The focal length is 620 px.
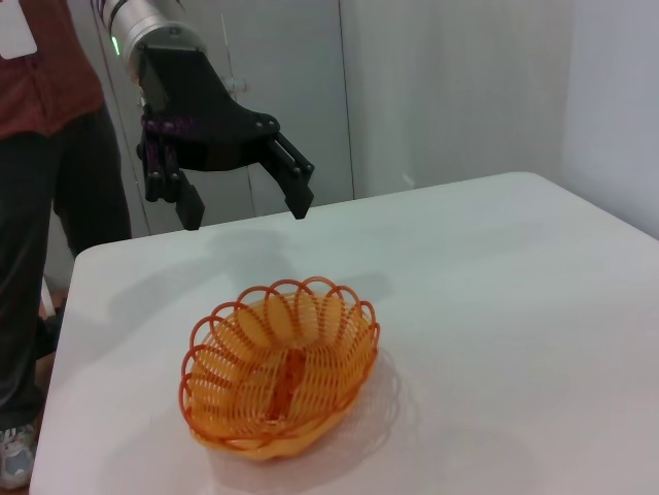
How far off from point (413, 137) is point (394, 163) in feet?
0.606

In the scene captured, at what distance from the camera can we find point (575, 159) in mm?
824

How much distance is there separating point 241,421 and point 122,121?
1581mm

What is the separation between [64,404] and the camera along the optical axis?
0.489 metres

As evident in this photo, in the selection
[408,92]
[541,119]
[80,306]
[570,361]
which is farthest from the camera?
[408,92]

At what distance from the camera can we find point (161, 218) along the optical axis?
199.4 centimetres

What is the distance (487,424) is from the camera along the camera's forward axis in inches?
17.49

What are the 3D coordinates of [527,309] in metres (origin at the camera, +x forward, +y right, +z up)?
(0.572, 0.175, -0.055)

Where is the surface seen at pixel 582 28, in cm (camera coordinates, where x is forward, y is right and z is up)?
(76.5, 29.8, 26.8)

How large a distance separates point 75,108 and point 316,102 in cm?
98.3

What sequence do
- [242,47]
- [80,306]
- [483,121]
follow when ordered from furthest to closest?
[242,47], [483,121], [80,306]

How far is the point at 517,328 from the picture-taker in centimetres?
54.6

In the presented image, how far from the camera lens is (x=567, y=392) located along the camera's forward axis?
18.52 inches

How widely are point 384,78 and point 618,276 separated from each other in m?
1.159

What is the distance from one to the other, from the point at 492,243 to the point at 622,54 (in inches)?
10.14

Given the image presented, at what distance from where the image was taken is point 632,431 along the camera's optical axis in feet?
1.419

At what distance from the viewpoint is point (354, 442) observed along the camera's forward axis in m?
0.434

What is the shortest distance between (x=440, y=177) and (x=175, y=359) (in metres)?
1.002

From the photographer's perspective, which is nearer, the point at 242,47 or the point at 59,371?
the point at 59,371

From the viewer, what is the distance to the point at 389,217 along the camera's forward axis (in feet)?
2.535

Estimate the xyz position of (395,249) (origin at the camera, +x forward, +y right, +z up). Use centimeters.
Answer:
(69.4, 6.6, 0.1)

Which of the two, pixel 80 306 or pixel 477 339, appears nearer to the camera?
pixel 477 339

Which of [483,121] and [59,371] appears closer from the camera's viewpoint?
[59,371]
